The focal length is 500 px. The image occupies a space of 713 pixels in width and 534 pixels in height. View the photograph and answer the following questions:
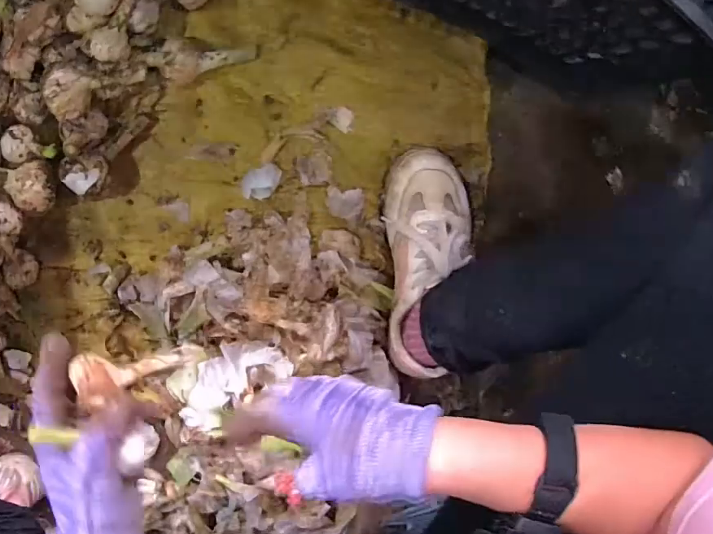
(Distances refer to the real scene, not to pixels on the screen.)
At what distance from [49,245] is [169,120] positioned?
202mm

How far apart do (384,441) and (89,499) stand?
0.604 ft

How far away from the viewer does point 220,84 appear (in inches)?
19.34

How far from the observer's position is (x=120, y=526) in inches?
10.52

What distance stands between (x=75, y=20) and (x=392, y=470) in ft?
1.541

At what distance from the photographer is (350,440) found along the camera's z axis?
0.893 feet

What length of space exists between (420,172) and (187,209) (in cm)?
25.1

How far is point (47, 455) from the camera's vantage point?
0.263 m

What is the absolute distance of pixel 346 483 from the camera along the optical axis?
266 mm

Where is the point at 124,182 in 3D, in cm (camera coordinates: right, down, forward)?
(-24.5, -9.4, 49.1)

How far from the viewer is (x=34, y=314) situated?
1.663 ft

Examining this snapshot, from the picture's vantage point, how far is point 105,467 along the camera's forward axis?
10.42 inches

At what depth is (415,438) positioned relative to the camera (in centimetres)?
26.6

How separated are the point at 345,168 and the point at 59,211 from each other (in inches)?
12.73

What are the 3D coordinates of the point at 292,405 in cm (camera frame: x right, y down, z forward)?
(-3.7, 8.4, 29.6)

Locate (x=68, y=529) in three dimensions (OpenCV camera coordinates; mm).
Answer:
(-176, 171, 249)

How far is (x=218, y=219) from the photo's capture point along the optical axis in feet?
1.682

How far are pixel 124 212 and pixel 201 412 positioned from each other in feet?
0.753
